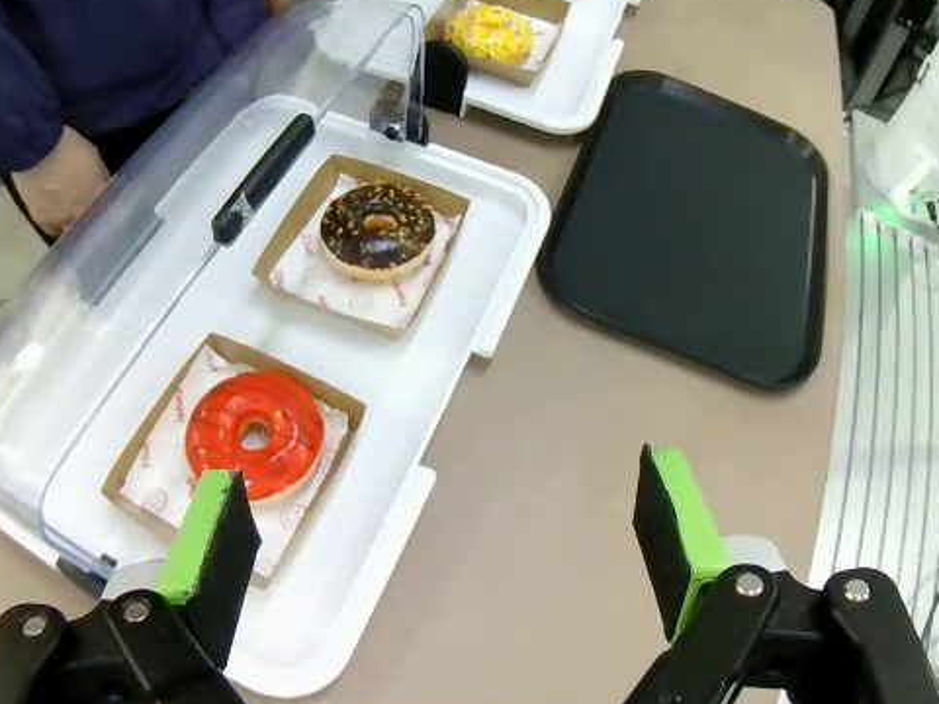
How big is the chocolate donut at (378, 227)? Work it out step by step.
Real size ≈ 9.2 cm
Edges: (321, 231), (435, 231)
Size in pixels = 435 - 321 = 114 px
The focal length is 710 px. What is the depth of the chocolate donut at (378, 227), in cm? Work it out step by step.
Distance from the camera = focal length * real size / size in pixels = 710 * 9.2 / 114 = 57.3 cm
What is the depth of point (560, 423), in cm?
50.8
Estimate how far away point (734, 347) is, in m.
0.550
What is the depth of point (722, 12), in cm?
84.3
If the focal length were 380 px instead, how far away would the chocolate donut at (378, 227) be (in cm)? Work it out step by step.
Distance from the camera = focal length * real size / size in pixels = 380 * 9.2 / 114 = 30.7 cm
